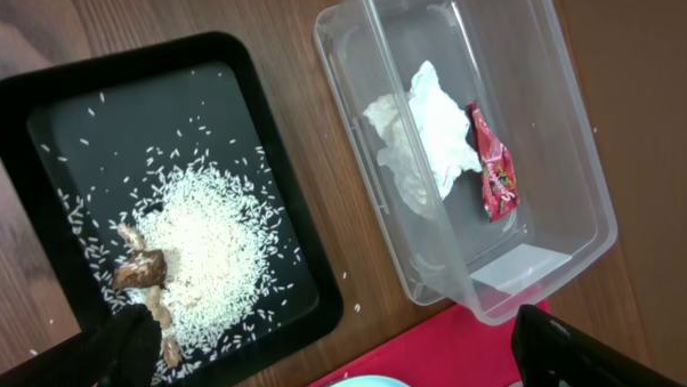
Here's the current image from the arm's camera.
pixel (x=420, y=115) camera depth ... 37 centimetres
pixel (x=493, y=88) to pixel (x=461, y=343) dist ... 30 centimetres
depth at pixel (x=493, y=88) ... 43 centimetres
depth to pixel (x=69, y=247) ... 28 centimetres
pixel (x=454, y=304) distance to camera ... 42 centimetres
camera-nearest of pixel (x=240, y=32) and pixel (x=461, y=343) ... pixel (x=240, y=32)
